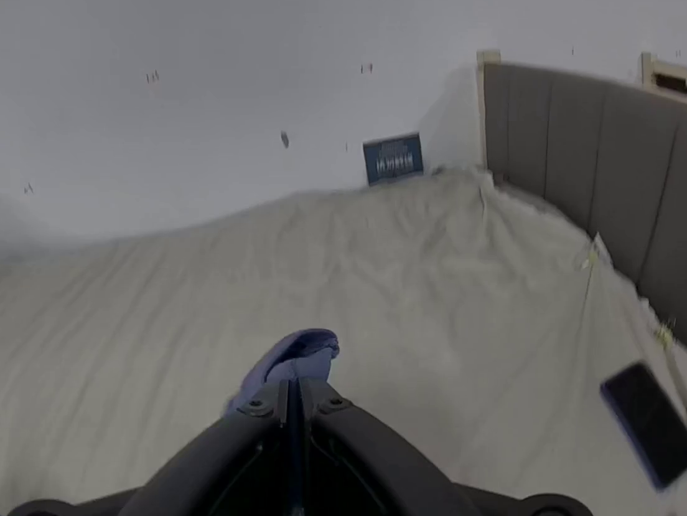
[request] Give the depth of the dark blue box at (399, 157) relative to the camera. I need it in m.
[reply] 1.036 meters
